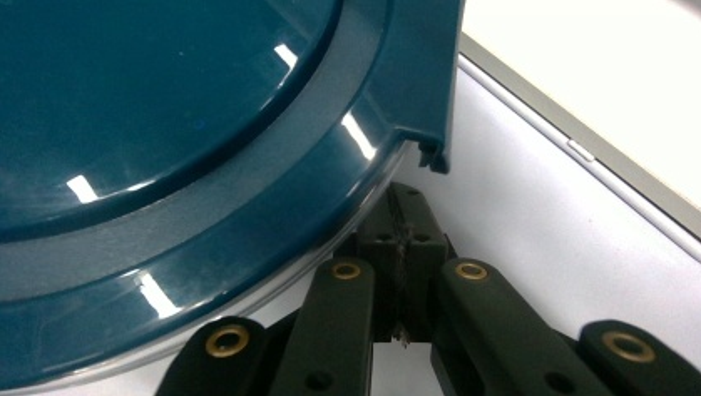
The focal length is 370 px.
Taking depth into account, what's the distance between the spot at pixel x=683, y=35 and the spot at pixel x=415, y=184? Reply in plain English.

~114 mm

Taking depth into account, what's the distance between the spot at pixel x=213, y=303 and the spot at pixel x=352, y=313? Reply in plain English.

~26 mm

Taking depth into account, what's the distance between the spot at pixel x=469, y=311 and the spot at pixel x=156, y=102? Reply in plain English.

~83 mm

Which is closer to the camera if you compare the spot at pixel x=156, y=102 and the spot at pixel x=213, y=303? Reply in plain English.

The spot at pixel x=213, y=303, by the look of it.

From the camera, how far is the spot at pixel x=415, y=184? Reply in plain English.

It's about 126 mm away.

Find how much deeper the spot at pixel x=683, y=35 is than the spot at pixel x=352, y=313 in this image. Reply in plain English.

The spot at pixel x=683, y=35 is 72 mm farther back.

